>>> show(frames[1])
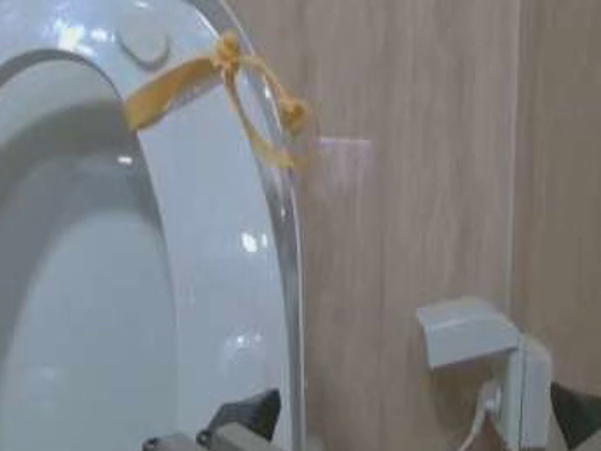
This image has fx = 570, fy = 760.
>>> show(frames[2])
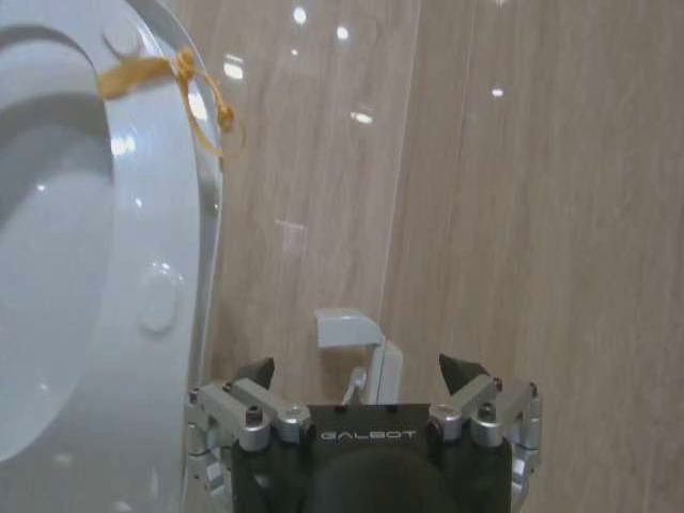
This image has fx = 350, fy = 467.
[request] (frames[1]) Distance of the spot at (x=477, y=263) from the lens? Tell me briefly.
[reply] I'd estimate 0.749 meters.
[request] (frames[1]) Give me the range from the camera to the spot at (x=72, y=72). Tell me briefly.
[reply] Its depth is about 0.474 meters.
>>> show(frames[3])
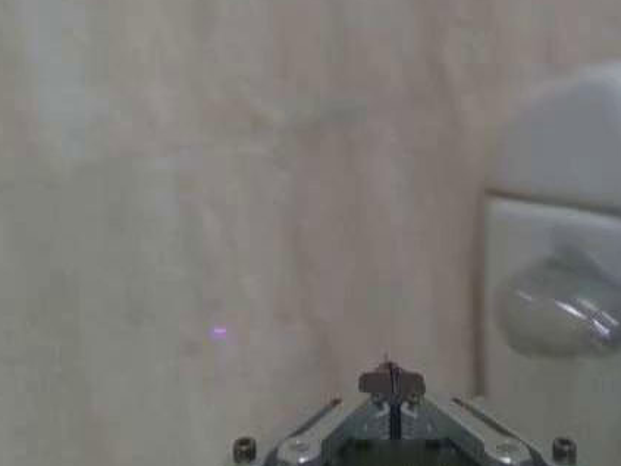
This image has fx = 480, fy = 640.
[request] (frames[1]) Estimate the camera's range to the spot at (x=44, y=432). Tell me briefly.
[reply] 0.496 meters from the camera.
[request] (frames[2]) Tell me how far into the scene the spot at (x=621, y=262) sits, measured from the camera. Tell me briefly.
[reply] About 0.276 meters.
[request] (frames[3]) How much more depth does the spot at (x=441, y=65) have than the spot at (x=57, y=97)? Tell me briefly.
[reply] That's about 0.056 meters.
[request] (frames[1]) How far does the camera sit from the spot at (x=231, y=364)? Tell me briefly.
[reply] About 0.385 meters from the camera.
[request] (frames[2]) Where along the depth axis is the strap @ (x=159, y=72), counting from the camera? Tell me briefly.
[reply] The strap @ (x=159, y=72) sits about 0.342 meters away.
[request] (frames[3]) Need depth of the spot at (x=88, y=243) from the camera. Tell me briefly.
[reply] Around 0.291 meters.
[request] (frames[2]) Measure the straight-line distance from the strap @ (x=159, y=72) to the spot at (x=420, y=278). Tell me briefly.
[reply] Looks like 0.484 meters.
